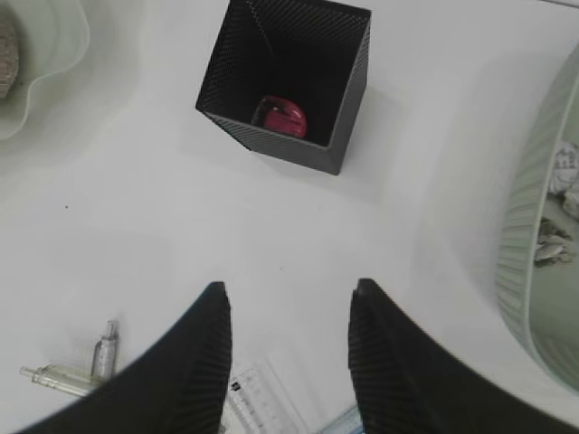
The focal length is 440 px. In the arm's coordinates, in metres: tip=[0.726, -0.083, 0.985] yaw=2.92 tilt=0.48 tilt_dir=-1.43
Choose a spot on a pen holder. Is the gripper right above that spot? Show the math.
Pen holder: pixel (298, 51)
Going straight down, the gripper lands at: (330, 240)
Gap right in the picture ≈ -0.019 m
Gap up in the picture ≈ 0.126 m
Picture right, in the arm's axes = (cos(yaw), sin(yaw)) = (cos(2.92), sin(2.92)) = (-0.976, 0.220)
Picture up, in the arm's axes = (-sin(yaw), cos(yaw)) = (-0.220, -0.976)
Move = gap right * picture right + gap up * picture up = -0.019 * (-0.976, 0.220) + 0.126 * (-0.220, -0.976) = (-0.009, -0.127) m
Target = tip + move = (0.726, -0.083) + (-0.009, -0.127) = (0.717, -0.210) m
Distance to move = sqrt((-0.009)^2 + (-0.127)^2) = 0.127 m
Lined up (within 0.02 m)? 0.127 >= 0.02, so no
